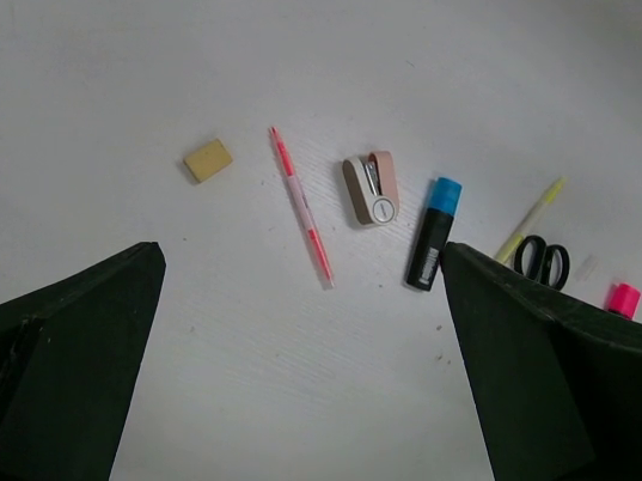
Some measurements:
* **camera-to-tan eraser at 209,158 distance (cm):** 37
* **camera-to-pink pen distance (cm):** 40
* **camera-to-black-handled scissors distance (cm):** 47
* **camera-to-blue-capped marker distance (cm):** 43
